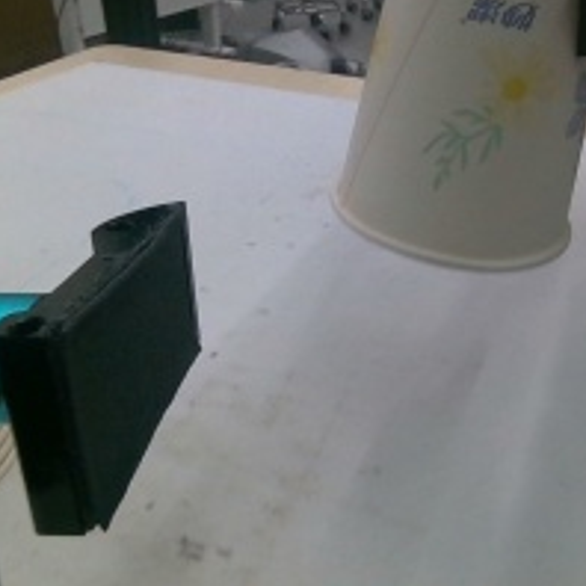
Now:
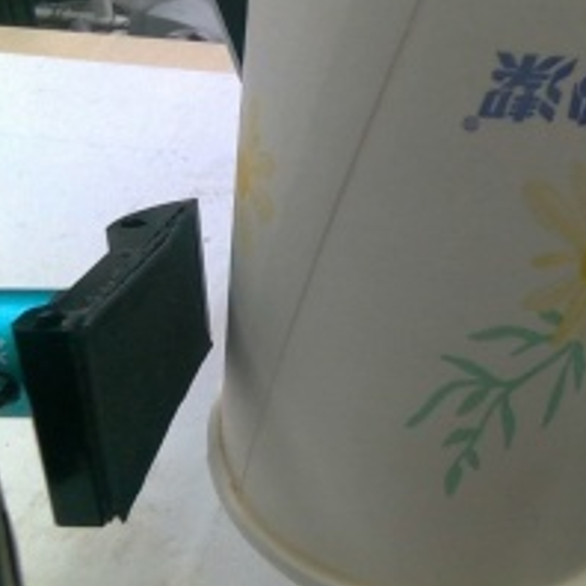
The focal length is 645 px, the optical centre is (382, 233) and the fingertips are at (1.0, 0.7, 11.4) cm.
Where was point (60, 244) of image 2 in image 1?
[213, 217]
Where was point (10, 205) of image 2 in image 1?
[173, 188]
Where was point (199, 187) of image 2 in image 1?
[319, 186]
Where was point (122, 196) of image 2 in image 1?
[259, 188]
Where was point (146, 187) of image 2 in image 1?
[278, 183]
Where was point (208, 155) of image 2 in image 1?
[326, 161]
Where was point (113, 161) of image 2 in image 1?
[251, 160]
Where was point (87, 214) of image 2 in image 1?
[232, 199]
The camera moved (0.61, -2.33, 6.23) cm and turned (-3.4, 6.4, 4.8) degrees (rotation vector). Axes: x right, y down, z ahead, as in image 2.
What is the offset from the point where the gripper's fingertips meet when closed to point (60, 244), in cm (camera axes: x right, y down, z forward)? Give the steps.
Same point in image 1: (213, 217)
Lens distortion: small
Without the rotation = (213, 217) rotated by (3.4, -6.4, -4.8) degrees = (130, 195)
Parallax in x = 130 - 60 = 70 px
Pixels from centre = 130 - 382 = -252 px
Depth = (focal length * move right - pixels from centre * move ahead) / parallax = (645 * 0.61 - (-252) * 6.23) / 70 = (393.45 - (-1569.96)) / 70 = 1963.41 / 70 = 28.0 cm
Right of the camera = (x - centre x) * depth / focal length = (60 - 382) * 28.0 / 645 = -14.0 cm
Down from the camera = (y - centre y) * depth / focal length = (244 - 233) * 28.0 / 645 = 0.5 cm
From the fingertips = (right, down, depth) - fingertips = (-14.0, 0.5, 28.0) - (1.0, 0.7, 11.4) = (-15.0, -0.2, 16.6) cm
Between the fingers? no
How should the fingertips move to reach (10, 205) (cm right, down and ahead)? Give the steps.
Same point in image 1: (173, 188)
Lens distortion: small
Without the rotation = (173, 188) rotated by (3.4, -6.4, -4.8) degrees = (84, 168)
Parallax in x = 84 - 10 = 74 px
Pixels from centre = 84 - 382 = -298 px
Depth = (focal length * move right - pixels from centre * move ahead) / parallax = (645 * 0.61 - (-298) * 6.23) / 74 = (393.45 - (-1856.54)) / 74 = 2249.99 / 74 = 30.4 cm
Right of the camera: about -17.7 cm
Down from the camera: about -1.3 cm
From the fingertips = (right, down, depth) - fingertips = (-17.7, -1.3, 30.4) - (1.0, 0.7, 11.4) = (-18.7, -2.0, 19.0) cm
Between the fingers? no
